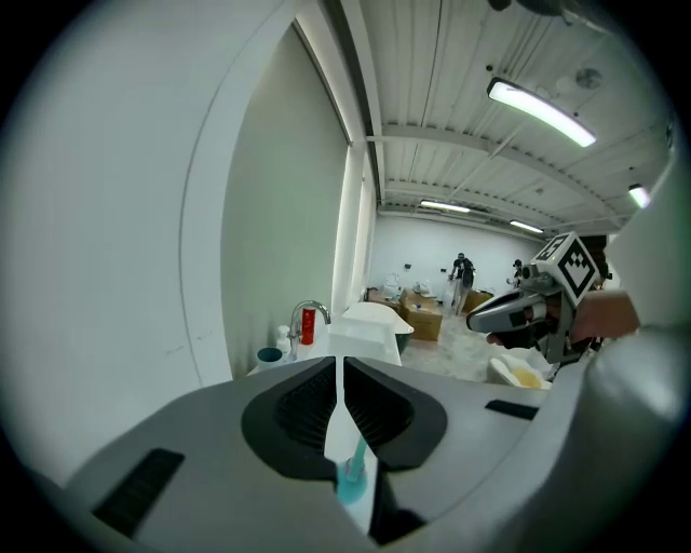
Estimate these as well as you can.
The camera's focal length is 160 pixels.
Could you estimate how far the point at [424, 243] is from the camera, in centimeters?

About 423.8 centimeters from the camera.

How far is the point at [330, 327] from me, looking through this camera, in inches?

Roughly 37.4 inches from the viewpoint.

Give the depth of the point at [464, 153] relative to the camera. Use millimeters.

About 1755 millimeters.

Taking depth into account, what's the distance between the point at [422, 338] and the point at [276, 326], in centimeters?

That's roughly 243.5 centimeters.

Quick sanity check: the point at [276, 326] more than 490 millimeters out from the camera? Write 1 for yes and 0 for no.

1

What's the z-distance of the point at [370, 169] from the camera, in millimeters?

That's 2466 millimeters.

